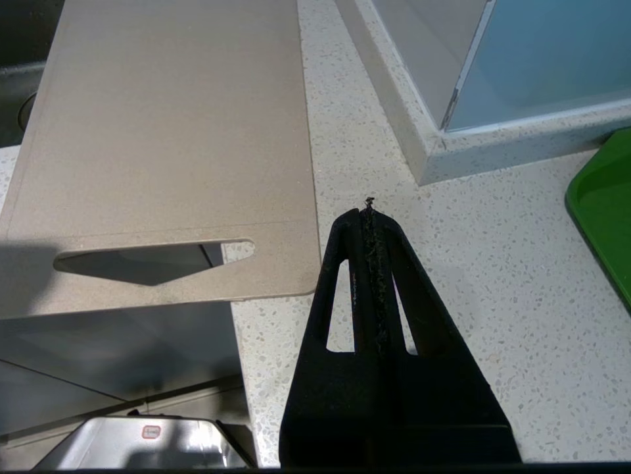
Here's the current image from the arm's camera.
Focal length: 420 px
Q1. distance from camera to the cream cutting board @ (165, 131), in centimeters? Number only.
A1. 38.8

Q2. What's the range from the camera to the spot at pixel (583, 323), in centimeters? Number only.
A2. 30.8

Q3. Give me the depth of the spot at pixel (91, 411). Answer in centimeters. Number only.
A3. 101.8

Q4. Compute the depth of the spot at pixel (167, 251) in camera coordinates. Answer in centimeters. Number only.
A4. 33.7

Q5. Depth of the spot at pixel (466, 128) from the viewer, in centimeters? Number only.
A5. 33.3

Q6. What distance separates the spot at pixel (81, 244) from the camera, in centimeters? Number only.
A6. 33.5

